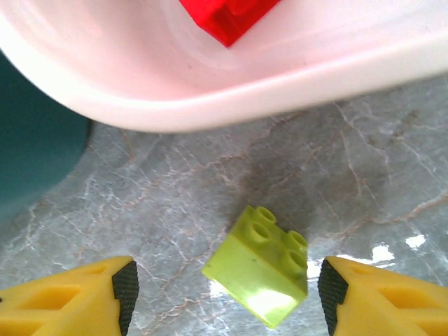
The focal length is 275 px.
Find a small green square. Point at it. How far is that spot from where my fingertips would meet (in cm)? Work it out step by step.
Where the fingertips would meet: at (227, 268), depth ≈ 9.3 cm
Small green square: at (260, 266), depth ≈ 8.9 cm
Forward = object depth − fingertip depth = 8.9 − 9.3 = -0.4 cm
Right of the fingertips ≈ 1.1 cm
Down from the fingertips ≈ -0.2 cm
Distance = √(forward² + right² + down²) = √((-0.4)² + 1.1² + (-0.2)²) = 1.2 cm
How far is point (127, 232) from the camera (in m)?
0.140
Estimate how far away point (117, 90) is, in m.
0.060
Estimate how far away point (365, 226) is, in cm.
10.8
